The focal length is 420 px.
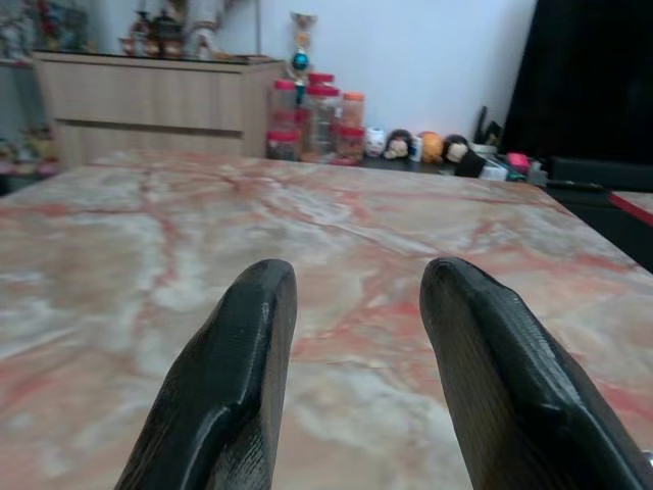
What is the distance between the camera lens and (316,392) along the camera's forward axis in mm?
291

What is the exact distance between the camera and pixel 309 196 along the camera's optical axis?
26.23 inches

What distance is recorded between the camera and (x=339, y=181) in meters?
0.772

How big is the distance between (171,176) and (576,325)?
2.128 feet

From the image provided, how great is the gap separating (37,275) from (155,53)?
2.911 feet

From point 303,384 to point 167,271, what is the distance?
210 millimetres

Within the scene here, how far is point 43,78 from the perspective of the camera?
3.560 feet

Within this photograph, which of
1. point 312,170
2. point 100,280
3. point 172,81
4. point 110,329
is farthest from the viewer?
point 172,81

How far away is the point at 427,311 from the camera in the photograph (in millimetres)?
100

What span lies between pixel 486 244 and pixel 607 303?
0.154 metres

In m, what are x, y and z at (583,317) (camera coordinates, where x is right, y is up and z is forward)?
(0.244, -0.068, 0.401)

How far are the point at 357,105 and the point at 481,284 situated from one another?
4.641ft

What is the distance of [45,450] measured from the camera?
24.0 cm

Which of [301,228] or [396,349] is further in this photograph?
[301,228]

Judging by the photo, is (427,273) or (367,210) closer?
(427,273)

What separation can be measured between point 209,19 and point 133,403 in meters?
1.307

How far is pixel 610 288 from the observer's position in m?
0.460

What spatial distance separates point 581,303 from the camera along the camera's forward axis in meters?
0.425

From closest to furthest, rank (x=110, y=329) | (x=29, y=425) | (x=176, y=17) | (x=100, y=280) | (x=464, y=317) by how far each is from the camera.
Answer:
1. (x=464, y=317)
2. (x=29, y=425)
3. (x=110, y=329)
4. (x=100, y=280)
5. (x=176, y=17)

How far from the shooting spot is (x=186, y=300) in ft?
1.246

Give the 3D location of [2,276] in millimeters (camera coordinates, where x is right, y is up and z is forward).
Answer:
(-316, -27, 398)

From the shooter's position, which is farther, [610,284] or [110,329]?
[610,284]

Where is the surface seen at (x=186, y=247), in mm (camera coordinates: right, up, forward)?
(-166, 0, 475)
